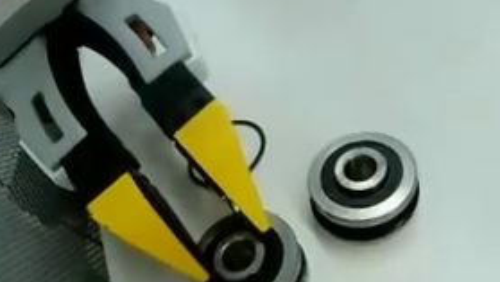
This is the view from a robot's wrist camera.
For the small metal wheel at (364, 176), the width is 4.1 cm.
